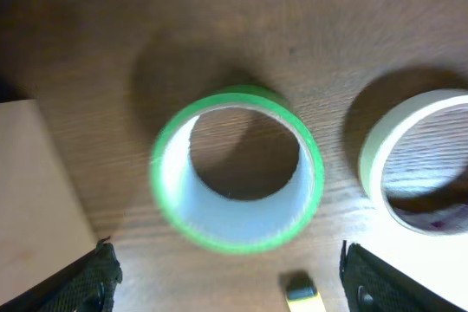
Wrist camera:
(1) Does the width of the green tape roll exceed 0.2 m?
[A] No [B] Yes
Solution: A
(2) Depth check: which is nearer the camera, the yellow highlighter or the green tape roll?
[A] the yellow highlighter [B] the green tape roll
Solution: B
